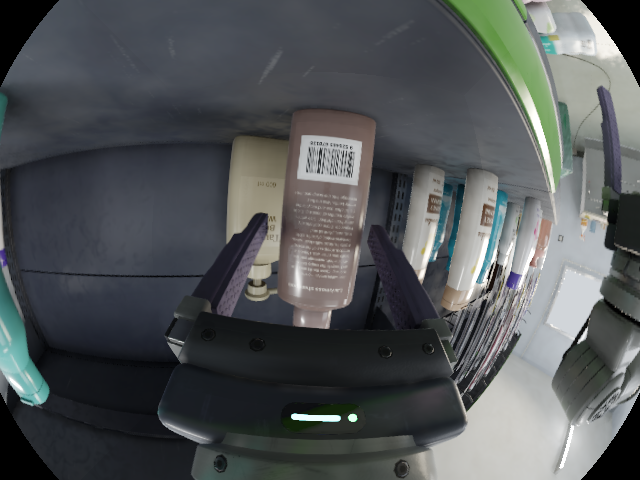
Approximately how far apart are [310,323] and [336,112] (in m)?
0.167

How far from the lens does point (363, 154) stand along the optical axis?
0.136 metres

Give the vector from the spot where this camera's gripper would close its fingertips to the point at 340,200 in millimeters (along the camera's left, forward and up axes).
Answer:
(-14, -27, 17)

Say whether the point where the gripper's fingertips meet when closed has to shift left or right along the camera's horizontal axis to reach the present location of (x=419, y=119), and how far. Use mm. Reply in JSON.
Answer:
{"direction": "right", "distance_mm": 67}

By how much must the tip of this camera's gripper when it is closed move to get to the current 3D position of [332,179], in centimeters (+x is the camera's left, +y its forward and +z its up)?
(-0.9, -3.0, 3.1)

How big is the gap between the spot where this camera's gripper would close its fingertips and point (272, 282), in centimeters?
24.0

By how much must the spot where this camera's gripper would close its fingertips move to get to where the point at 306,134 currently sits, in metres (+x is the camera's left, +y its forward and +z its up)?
(0.008, -0.035, 0.062)

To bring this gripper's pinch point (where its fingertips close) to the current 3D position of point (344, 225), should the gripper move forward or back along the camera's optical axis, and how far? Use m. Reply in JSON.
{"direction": "back", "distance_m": 0.022}

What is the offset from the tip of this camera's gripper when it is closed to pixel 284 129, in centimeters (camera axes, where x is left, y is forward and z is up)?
(3.5, 2.4, 10.1)

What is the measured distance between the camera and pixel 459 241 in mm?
227

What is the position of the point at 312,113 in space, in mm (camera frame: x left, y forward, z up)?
(5, 129, 87)

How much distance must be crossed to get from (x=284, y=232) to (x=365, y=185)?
0.220ft

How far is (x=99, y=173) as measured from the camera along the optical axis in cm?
19.3

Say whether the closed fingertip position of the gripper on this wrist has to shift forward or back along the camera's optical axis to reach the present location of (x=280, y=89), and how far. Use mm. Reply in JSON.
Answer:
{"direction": "back", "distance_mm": 67}

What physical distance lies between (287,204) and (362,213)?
54mm

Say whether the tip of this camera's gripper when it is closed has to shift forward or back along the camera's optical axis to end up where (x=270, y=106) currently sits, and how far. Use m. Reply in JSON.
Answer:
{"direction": "back", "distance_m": 0.039}

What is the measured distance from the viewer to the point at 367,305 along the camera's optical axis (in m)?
0.501

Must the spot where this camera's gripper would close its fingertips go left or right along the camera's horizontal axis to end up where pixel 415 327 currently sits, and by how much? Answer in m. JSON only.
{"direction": "right", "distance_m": 0.041}

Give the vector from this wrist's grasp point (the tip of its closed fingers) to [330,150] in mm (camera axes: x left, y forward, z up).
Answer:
(-8, -35, 50)

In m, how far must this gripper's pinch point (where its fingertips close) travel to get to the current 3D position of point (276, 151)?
0.128
